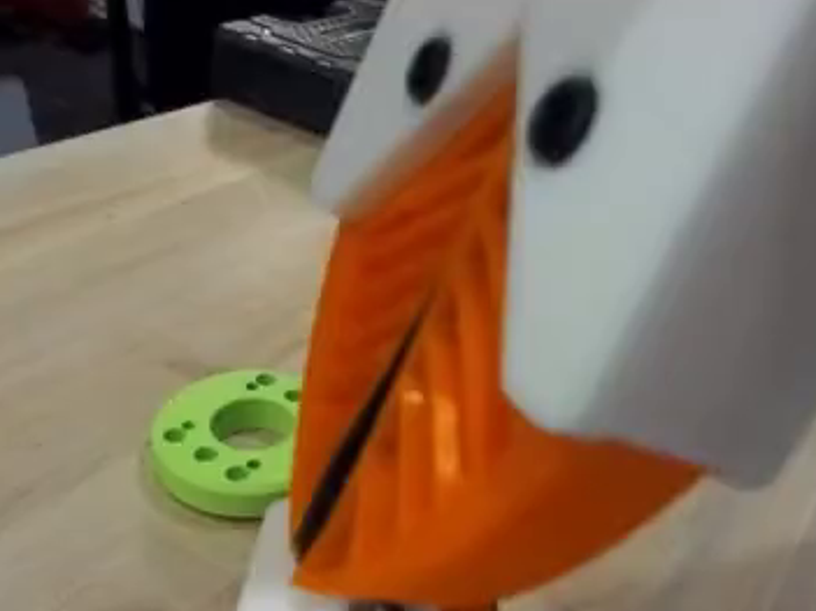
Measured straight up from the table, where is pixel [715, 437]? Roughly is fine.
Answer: Its height is 232 millimeters.
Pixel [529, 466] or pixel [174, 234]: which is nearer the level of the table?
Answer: It's pixel [174, 234].
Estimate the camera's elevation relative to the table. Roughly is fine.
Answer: It's 281 millimeters up.
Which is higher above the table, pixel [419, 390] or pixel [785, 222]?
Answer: It's pixel [785, 222].
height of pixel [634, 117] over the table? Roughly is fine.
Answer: It's 257 millimeters up.
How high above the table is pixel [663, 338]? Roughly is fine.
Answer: It's 243 millimeters up.
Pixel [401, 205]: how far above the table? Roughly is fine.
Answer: Its height is 229 millimeters.
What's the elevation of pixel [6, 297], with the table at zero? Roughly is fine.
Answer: Its height is 0 millimeters.
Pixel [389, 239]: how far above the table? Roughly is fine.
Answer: It's 224 millimeters up.
